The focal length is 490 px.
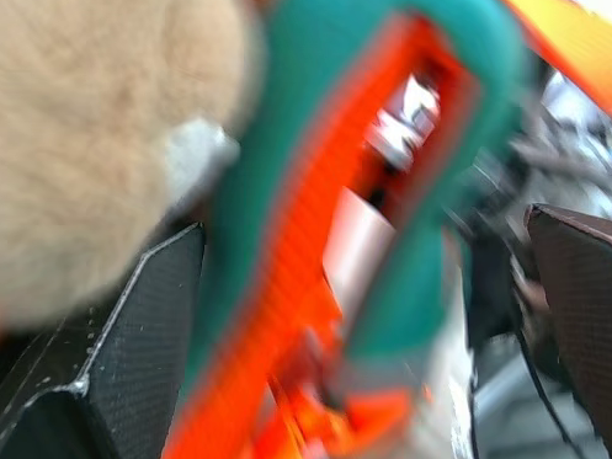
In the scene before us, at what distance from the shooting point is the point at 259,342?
0.112 metres

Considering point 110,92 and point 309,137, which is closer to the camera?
point 110,92

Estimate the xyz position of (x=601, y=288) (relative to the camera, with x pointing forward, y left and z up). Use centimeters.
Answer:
(7.6, -4.7, -0.9)

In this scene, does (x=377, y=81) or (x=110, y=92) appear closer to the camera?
(x=110, y=92)

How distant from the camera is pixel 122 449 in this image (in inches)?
2.66

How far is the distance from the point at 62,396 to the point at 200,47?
0.181 ft

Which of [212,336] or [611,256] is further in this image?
[212,336]

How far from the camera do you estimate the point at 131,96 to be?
0.218 ft

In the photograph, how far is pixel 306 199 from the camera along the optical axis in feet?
0.320

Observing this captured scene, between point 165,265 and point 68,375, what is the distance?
21mm

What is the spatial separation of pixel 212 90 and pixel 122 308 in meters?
0.038

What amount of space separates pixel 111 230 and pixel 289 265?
44 mm

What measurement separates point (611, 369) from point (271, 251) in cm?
6.4

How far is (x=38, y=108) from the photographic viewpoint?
59mm

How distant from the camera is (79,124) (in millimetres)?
61

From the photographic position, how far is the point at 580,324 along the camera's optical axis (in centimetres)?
8.2

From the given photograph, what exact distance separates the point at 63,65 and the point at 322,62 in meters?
0.046

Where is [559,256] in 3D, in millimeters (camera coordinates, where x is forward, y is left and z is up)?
(90, -48, -5)

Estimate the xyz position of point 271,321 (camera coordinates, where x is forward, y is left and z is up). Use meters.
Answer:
(0.110, 0.008, -0.020)

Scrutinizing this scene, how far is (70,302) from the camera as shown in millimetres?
70

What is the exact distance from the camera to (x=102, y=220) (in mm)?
66
